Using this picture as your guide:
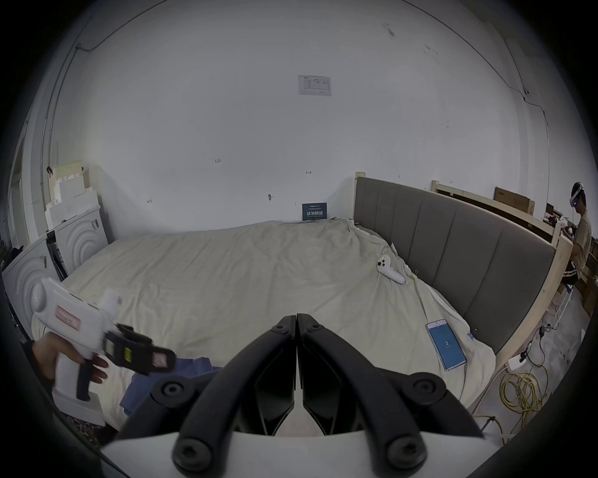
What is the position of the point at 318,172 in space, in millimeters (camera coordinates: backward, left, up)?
(-1162, -133, 465)

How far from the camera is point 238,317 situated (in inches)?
17.65

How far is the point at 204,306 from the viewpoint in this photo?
47.5 cm

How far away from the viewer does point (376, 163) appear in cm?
117.3

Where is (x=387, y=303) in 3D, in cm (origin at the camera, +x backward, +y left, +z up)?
(-46.5, -26.1, -19.1)

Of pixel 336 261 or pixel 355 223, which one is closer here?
pixel 336 261

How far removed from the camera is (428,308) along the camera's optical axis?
1.338 ft

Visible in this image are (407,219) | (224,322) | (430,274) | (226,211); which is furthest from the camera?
(226,211)

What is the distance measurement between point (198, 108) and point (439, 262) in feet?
5.071

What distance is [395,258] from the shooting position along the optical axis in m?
0.627

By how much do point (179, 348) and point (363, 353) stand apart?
0.452 meters

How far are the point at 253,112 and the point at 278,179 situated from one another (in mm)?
496

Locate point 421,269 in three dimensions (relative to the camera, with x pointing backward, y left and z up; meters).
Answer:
(-0.532, -0.436, -0.105)

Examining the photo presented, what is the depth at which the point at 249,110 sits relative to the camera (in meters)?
0.932

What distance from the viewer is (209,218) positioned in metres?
1.177

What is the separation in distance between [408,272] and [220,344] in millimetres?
634

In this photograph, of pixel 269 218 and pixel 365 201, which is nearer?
pixel 365 201

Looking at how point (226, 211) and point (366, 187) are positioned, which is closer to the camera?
point (366, 187)

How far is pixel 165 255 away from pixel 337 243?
2.974 feet

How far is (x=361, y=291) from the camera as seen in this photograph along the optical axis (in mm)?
524

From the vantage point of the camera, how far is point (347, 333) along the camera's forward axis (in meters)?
0.394

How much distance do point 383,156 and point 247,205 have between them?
3.535ft

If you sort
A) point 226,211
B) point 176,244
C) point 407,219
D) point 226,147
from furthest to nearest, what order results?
point 226,211 → point 226,147 → point 176,244 → point 407,219
